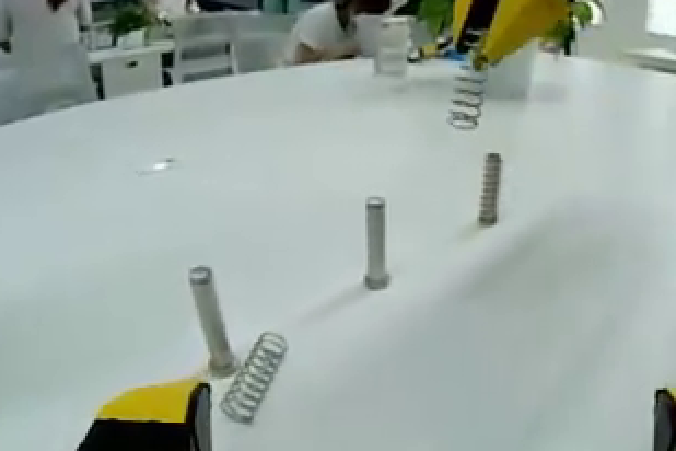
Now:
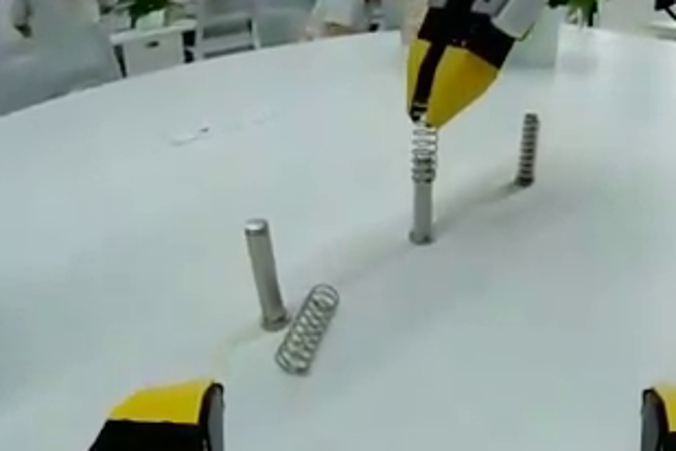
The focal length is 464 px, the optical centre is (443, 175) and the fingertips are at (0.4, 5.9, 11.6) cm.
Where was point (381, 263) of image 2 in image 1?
[336, 308]
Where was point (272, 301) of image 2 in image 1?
[219, 347]
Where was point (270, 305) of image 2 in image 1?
[218, 351]
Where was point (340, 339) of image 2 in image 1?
[290, 387]
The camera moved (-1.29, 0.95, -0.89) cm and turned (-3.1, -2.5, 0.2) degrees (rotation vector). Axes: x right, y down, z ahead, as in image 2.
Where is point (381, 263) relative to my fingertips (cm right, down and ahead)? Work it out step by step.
Same point in image 1: (336, 308)
Lens distortion: too large to triangulate
Depth by eye ≈ 27.4 cm
Right of the camera = (x - centre x) × depth / focal length = (381 - 443) × 27.4 / 464 = -3.7 cm
Down from the camera = (y - centre y) × depth / focal length = (263 - 175) × 27.4 / 464 = 5.2 cm
From the fingertips = (right, down, depth) - fingertips = (-3.7, 5.2, 27.4) - (0.4, 5.9, 11.6) = (-4.1, -0.7, 15.8) cm
Between the fingers? no
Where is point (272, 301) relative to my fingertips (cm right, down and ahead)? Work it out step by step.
Same point in image 1: (219, 347)
Lens distortion: too large to triangulate
Depth by eye ≈ 21.1 cm
Right of the camera ≈ -8.4 cm
Down from the camera ≈ 6.1 cm
From the fingertips = (right, down, depth) - fingertips = (-8.4, 6.1, 21.1) - (0.4, 5.9, 11.6) = (-8.8, 0.2, 9.5) cm
Between the fingers? no
